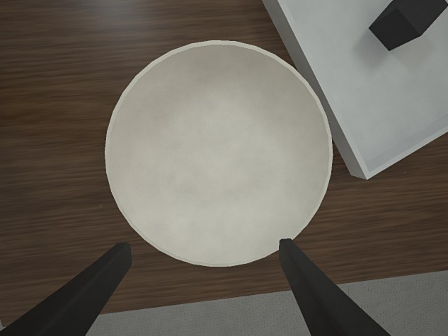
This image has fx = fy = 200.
Question: What's the length of the vector from the tray at (369,77) to the block at (406,20)? I need it in m.
Answer: roughly 0.05 meters

Question: What's the length of the vector from the point at (158,245) to the bowl at (218,153)? I need it in m.
Answer: roughly 0.10 meters

Question: What's the length of the vector from the point at (226,138) to the point at (395,282)? I need it in m.
Answer: roughly 1.53 meters

Question: What's the length of the vector from the point at (257,275) to the point at (96,210)? I need it in m.
Answer: roughly 0.19 meters

Question: What's the length of the vector from the point at (18,90) to the point at (267,329)? I need it in m.
Answer: roughly 1.47 meters

Question: The tray at (369,77) — depth? I need it in m.
Answer: roughly 0.20 meters

Question: How far away from the viewer does the block at (406,20) sit? I need it in m.
Answer: roughly 0.17 meters

Question: How far away from the viewer does the point at (395,282) sit? I need it in m.
Answer: roughly 1.16 meters

